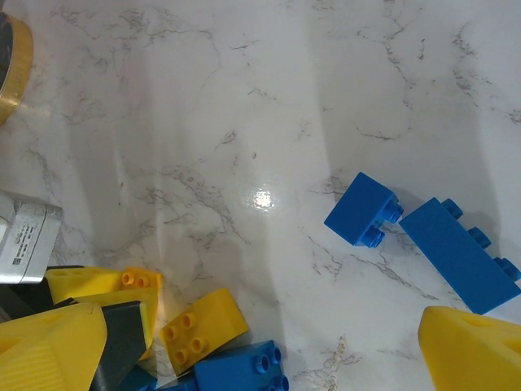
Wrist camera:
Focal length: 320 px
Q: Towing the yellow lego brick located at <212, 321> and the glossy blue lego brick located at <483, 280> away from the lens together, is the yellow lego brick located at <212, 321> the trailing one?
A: No.
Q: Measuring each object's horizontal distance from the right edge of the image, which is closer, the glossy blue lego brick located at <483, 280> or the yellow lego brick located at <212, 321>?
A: The glossy blue lego brick.
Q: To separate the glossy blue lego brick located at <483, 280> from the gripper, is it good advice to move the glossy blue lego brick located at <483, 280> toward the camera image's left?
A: No.
